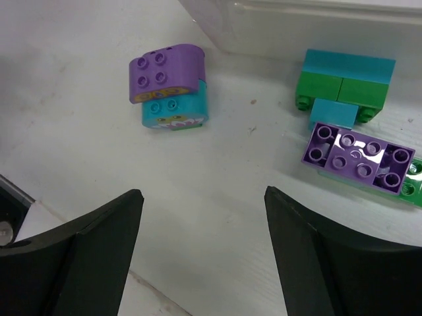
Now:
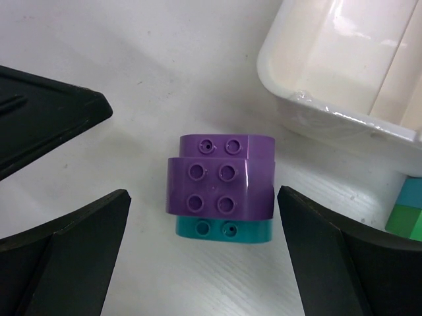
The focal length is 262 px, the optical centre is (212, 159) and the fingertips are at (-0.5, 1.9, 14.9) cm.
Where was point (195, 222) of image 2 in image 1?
[150, 105]
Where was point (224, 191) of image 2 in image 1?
[158, 69]
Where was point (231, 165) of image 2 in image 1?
[161, 52]
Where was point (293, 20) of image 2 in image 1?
out of view
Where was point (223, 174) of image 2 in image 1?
[157, 59]
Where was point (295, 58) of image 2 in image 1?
out of view
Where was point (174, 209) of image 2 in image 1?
[131, 91]
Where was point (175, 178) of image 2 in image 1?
[131, 72]
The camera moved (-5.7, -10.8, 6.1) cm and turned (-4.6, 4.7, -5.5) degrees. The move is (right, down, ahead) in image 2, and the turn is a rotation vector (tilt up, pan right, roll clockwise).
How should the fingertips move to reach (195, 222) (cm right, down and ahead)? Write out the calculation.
In image 1: (150, 105)
Lens distortion: small
Without the rotation = (150, 105) rotated by (4.6, -4.7, 5.5) degrees = (132, 74)
Parallax in y = 74 - 222 = -148 px
Pixels from centre = 74 - 159 = -85 px
Depth = (focal length * move down - pixels from centre * move ahead) / parallax = (262 * (-10.8) - (-85) * 6.1) / (-148) = (-2829.6 - (-518.5)) / (-148) = -2311.1 / (-148) = 15.6 cm
Right of the camera = (x - centre x) * depth / focal length = (195 - 212) * 15.6 / 262 = -1.0 cm
Down from the camera = (y - centre y) * depth / focal length = (222 - 159) * 15.6 / 262 = 3.8 cm
From the fingertips = (right, down, depth) - fingertips = (-1.0, 3.8, 15.6) - (-0.5, 1.9, 14.9) = (-0.5, 1.9, 0.7) cm
Between the fingers? maybe
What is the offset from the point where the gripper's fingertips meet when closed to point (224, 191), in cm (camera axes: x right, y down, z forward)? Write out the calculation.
In image 1: (158, 69)
Lens distortion: small
Without the rotation = (158, 69) rotated by (4.6, -4.7, 5.5) degrees = (143, 37)
Parallax in y = 37 - 191 = -154 px
Pixels from centre = 37 - 159 = -122 px
Depth = (focal length * move down - pixels from centre * move ahead) / parallax = (262 * (-10.8) - (-122) * 6.1) / (-154) = (-2829.6 - (-744.2)) / (-154) = -2085.4 / (-154) = 13.5 cm
Right of the camera = (x - centre x) * depth / focal length = (224 - 212) * 13.5 / 262 = 0.6 cm
Down from the camera = (y - centre y) * depth / focal length = (191 - 159) * 13.5 / 262 = 1.6 cm
From the fingertips = (right, down, depth) - fingertips = (0.6, 1.6, 13.5) - (-0.5, 1.9, 14.9) = (1.1, -0.3, -1.4) cm
Between the fingers? maybe
